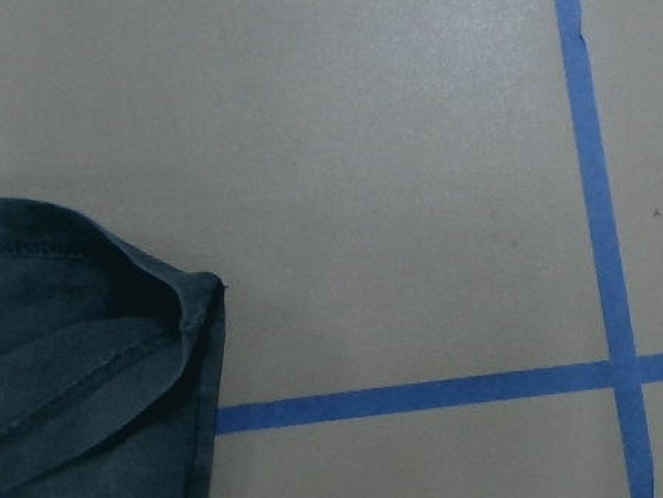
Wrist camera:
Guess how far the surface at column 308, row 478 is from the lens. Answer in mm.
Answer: From where the picture was taken, the surface at column 308, row 478 is about 258mm away.
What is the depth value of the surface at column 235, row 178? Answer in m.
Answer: Looking through the camera, the surface at column 235, row 178 is about 0.280m away.
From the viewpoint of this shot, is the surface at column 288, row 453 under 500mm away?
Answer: Yes.
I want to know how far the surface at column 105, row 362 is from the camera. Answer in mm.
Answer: In camera coordinates, the surface at column 105, row 362 has a depth of 261mm.
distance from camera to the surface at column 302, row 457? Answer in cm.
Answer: From where the picture was taken, the surface at column 302, row 457 is about 26.0cm away.
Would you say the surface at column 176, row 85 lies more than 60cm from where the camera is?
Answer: No.
